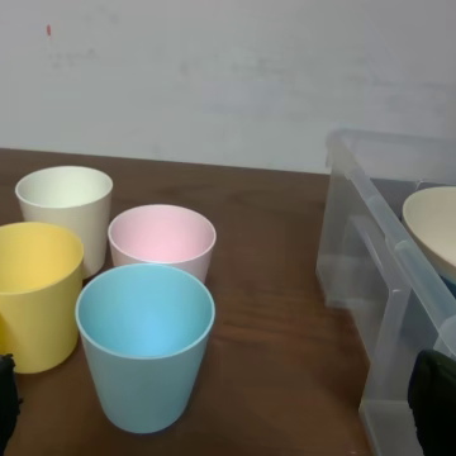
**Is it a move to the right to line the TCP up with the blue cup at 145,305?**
no

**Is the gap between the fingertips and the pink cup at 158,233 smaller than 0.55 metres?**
yes

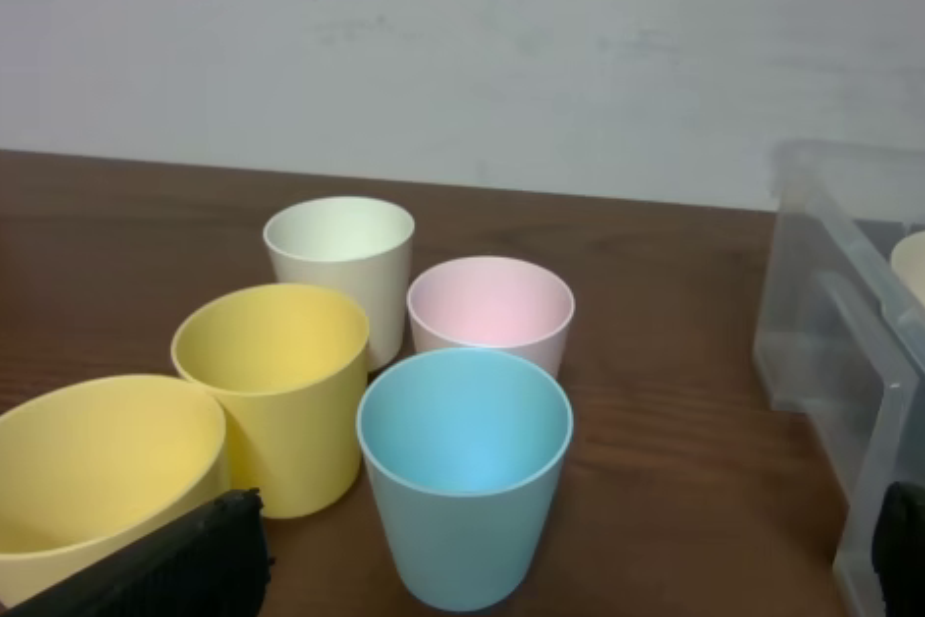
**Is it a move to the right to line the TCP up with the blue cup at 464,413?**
no

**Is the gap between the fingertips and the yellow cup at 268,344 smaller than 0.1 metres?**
no

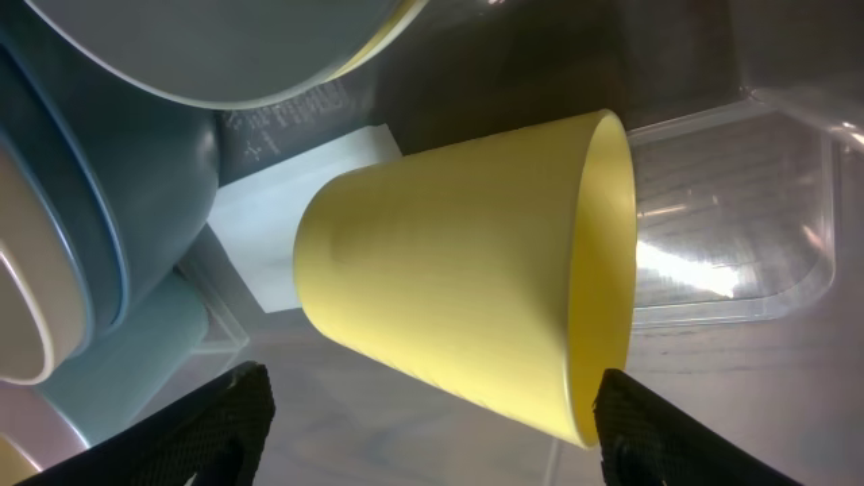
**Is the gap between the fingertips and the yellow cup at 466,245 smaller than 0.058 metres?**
yes

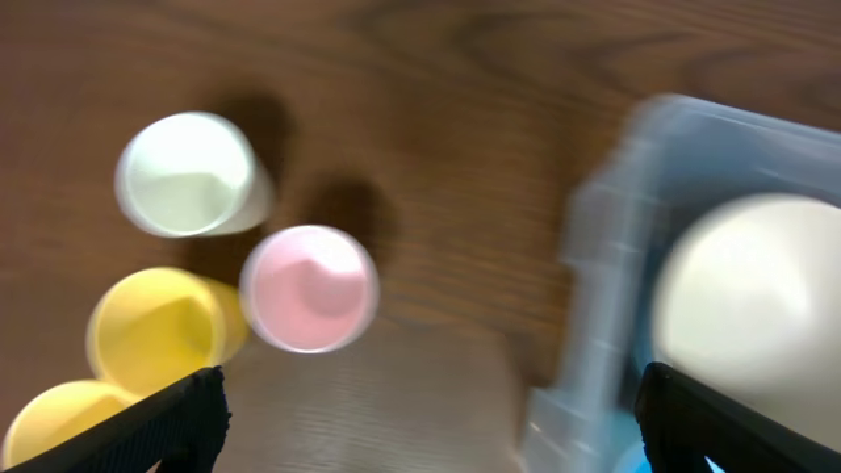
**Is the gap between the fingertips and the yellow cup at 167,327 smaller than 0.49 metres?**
yes

